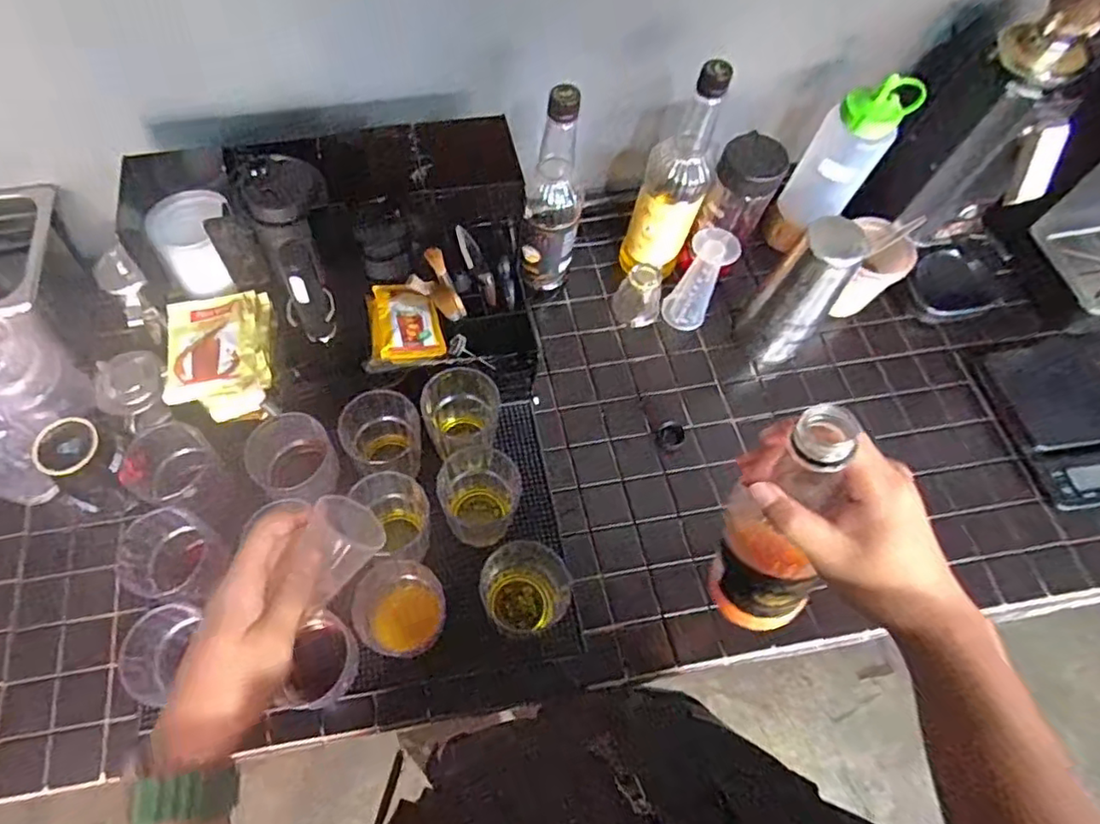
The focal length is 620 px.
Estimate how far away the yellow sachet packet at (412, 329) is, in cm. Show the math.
Endpoints: (370, 329), (442, 329)
Physical span ≈ 7.9 cm
Span in pixels = 442 - 370 = 72 px
Depth = focal length · physical span / span in pixels = 620 · 7.9 / 72 = 68.0 cm
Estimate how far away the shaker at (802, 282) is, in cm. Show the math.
Endpoints: (854, 222), (750, 360)
Physical span ≈ 19.3 cm
Span in pixels = √((854 - 750)² + (360 - 222)²) = 173 px
Depth = focal length · physical span / span in pixels = 620 · 19.3 / 173 = 69.2 cm
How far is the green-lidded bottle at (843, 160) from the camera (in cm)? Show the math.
Endpoints: (902, 74), (790, 222)
Physical span ≈ 21.9 cm
Span in pixels = √((902 - 790)² + (222 - 74)²) = 186 px
Depth = focal length · physical span / span in pixels = 620 · 21.9 / 186 = 73.0 cm
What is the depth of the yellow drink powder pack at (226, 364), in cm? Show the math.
Endpoints: (218, 296), (218, 423)
Physical span ≈ 13.2 cm
Span in pixels = 423 - 296 = 127 px
Depth = focal length · physical span / span in pixels = 620 · 13.2 / 127 = 64.4 cm
